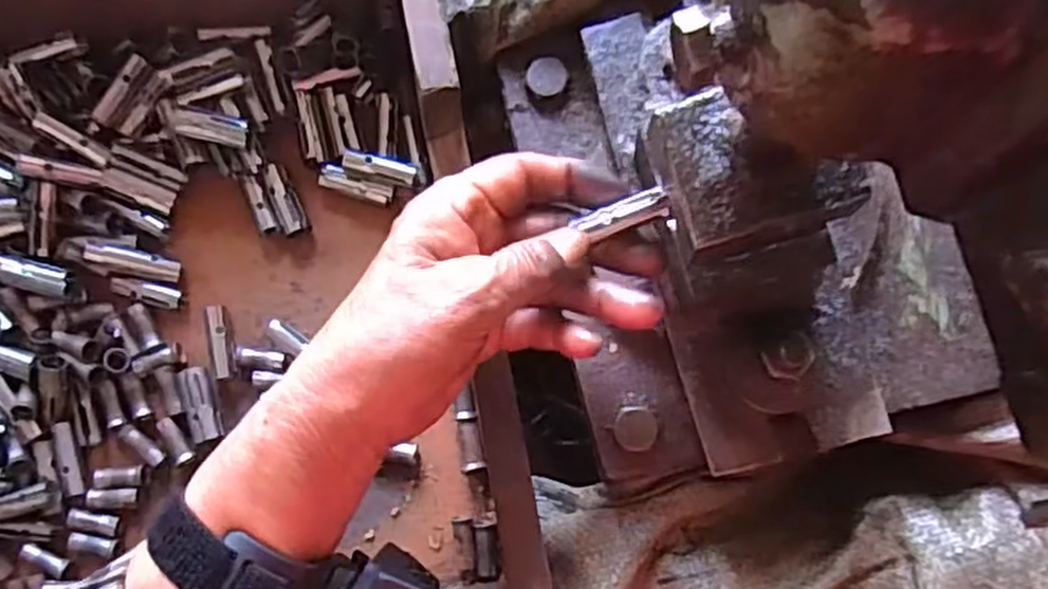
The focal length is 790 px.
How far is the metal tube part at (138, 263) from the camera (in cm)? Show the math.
Edges: (82, 250), (182, 273)
True size ≈ 5.1 cm
Apparent size = √((182 - 82)² + (273 - 250)²) = 103 px
Distance = focal length · true size / apparent size = 790 · 5.1 / 103 = 39.1 cm
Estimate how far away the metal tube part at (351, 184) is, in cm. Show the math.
Edges: (318, 172), (393, 200)
True size ≈ 4.1 cm
Apparent size = √((393 - 318)² + (200 - 172)²) = 80 px
Distance = focal length · true size / apparent size = 790 · 4.1 / 80 = 40.5 cm
